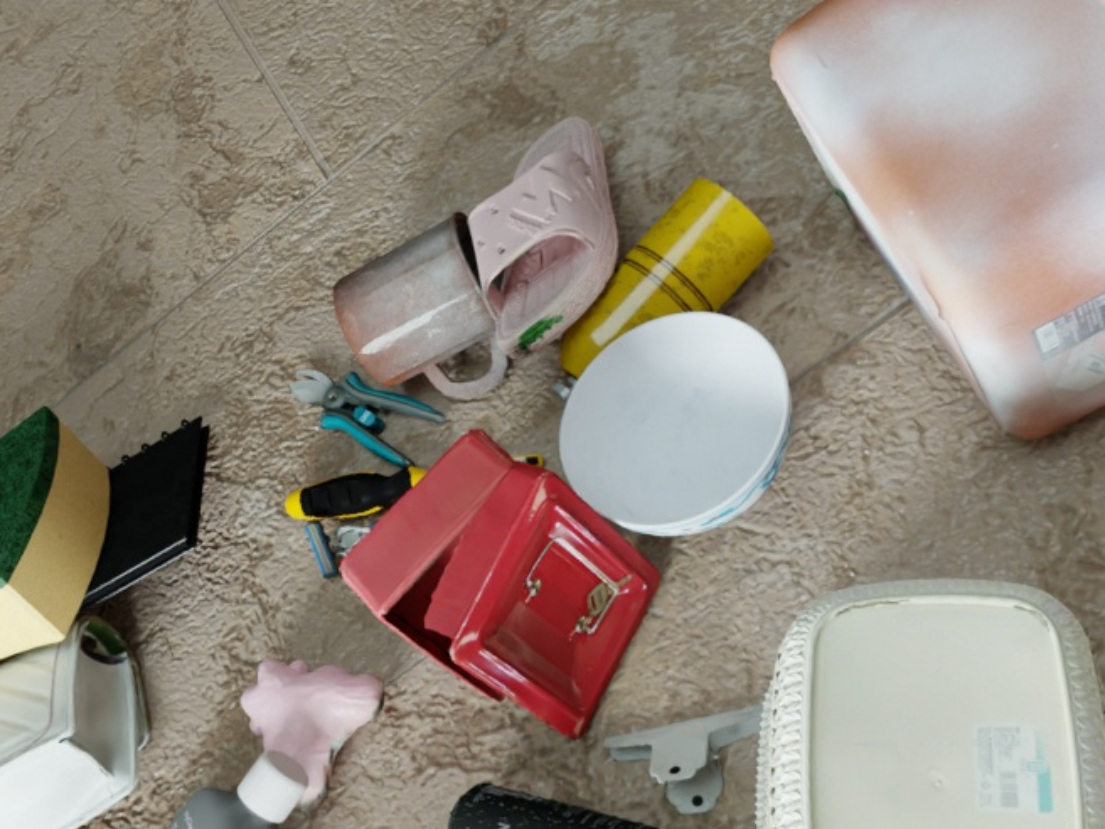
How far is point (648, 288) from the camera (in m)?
0.977
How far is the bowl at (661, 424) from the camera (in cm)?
95.0
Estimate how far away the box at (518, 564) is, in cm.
93.2
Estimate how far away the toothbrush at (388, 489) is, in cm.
108.1
